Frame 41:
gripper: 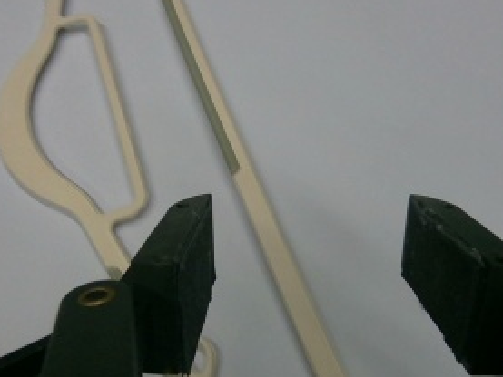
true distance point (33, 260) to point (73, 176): 5cm
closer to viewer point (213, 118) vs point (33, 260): point (33, 260)
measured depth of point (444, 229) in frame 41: 8cm
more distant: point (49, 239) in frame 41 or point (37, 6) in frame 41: point (37, 6) in frame 41
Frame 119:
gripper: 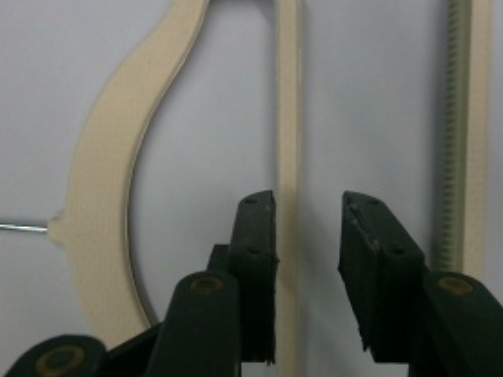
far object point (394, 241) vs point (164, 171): point (164, 171)
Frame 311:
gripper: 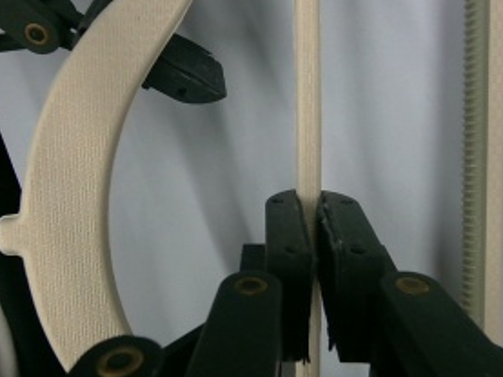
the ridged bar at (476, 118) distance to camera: 12cm
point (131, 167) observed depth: 16cm
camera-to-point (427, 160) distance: 13cm
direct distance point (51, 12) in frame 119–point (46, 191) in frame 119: 5cm
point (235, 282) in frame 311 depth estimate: 7cm
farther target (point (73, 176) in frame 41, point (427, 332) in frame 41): point (73, 176) in frame 41
